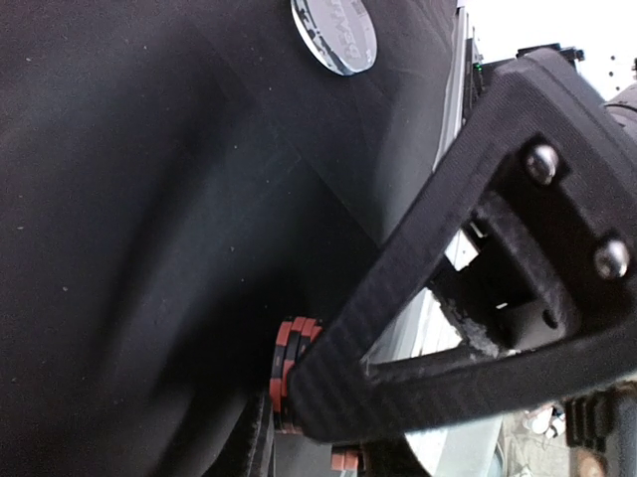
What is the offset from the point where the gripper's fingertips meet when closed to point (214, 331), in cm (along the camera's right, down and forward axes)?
(-3.2, -2.2, 0.5)

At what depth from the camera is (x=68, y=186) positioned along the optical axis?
0.223 feet

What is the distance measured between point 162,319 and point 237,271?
2.9 centimetres

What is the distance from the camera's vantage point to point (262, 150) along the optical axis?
0.382 ft

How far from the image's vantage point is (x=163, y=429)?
0.269 ft

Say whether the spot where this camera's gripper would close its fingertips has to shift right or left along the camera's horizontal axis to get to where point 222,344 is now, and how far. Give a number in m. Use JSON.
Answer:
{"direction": "left", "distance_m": 0.030}

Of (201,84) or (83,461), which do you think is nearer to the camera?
(83,461)

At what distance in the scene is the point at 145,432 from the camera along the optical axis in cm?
7.8

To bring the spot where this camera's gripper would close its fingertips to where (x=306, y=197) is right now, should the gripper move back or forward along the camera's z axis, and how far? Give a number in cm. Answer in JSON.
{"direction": "forward", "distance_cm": 3.9}

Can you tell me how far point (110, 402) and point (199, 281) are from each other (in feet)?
0.146

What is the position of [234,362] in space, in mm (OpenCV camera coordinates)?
(-27, 42, 104)

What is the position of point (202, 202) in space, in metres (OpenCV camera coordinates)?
(-0.034, -0.010, 0.098)

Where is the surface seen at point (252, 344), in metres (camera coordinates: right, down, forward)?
(-0.022, 0.037, 0.109)

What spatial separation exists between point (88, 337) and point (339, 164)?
0.393 ft

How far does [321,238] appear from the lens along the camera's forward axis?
139mm

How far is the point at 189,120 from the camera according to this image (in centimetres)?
9.5

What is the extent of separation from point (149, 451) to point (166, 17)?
0.440 feet

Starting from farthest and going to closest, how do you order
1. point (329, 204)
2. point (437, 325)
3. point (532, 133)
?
point (437, 325), point (329, 204), point (532, 133)

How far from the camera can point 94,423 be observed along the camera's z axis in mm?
67

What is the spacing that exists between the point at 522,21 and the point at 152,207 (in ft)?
2.153

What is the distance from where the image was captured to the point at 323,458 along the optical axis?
13.1 centimetres

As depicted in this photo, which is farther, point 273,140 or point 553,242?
point 273,140

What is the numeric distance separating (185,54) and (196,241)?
0.199 feet

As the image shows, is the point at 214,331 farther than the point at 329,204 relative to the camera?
No

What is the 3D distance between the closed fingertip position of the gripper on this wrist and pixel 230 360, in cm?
3.1

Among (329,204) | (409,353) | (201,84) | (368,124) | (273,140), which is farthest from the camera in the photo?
(409,353)

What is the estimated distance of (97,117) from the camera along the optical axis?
73 millimetres
